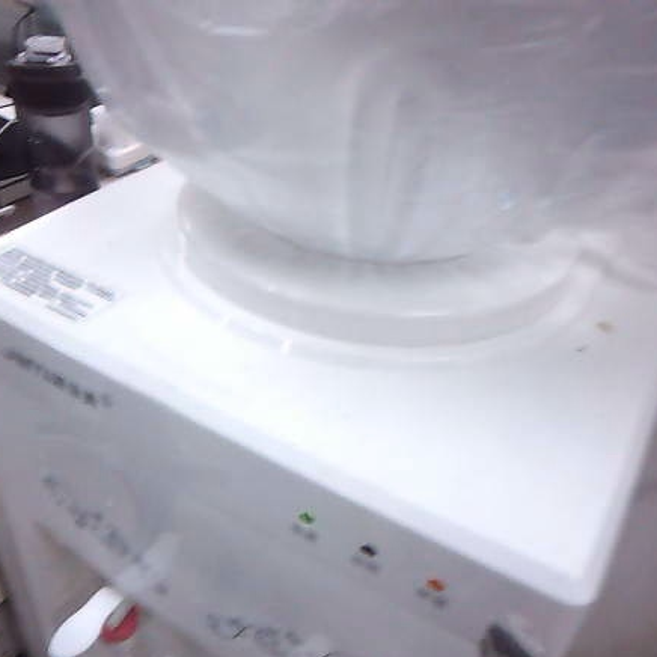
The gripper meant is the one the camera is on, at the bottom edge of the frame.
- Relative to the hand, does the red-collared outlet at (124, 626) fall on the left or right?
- left
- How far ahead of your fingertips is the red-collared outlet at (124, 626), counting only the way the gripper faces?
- 182 mm
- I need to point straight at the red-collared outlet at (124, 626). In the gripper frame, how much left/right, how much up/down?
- 79 mm left and 241 mm down
